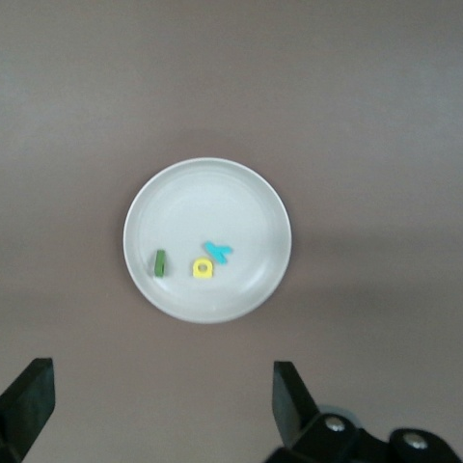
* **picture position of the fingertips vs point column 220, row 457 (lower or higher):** higher
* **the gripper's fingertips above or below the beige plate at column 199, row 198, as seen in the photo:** below
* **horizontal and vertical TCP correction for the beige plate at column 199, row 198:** 2 centimeters right; 7 centimeters up
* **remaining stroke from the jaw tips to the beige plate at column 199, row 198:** 29 centimeters
